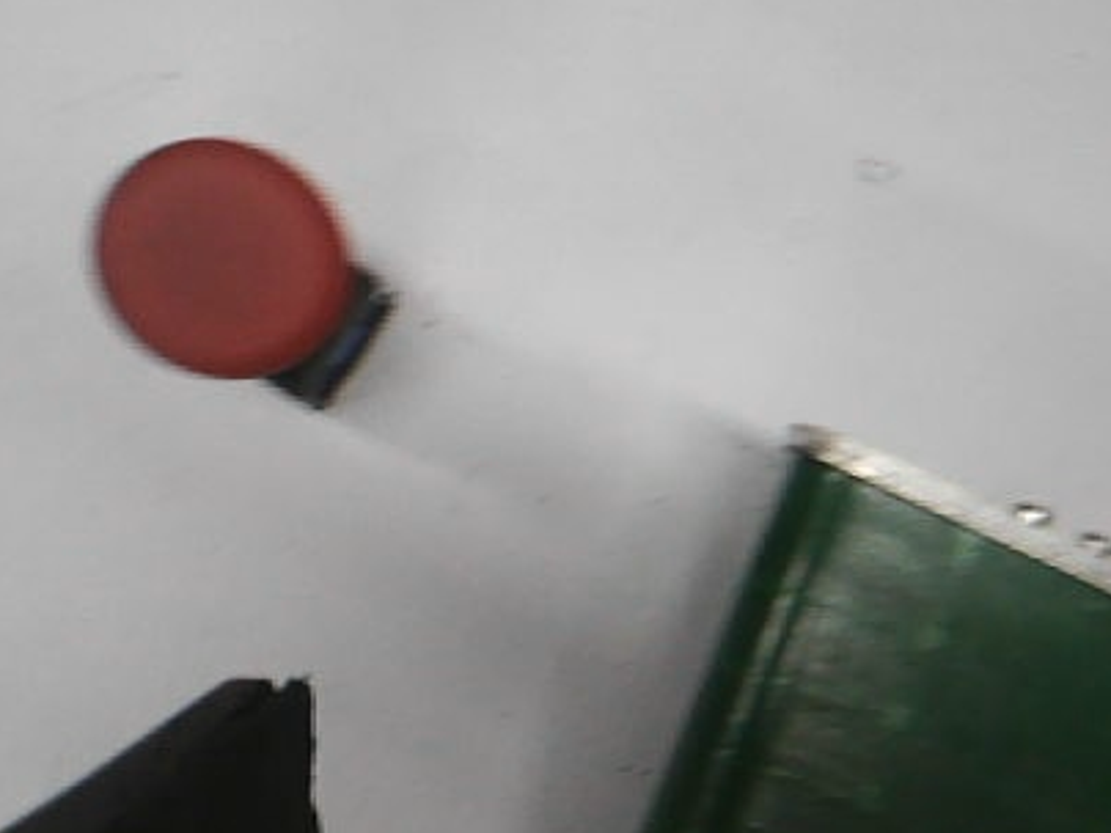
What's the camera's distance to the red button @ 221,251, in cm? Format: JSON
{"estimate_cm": 21.2}
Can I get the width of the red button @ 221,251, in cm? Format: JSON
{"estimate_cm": 3.9}
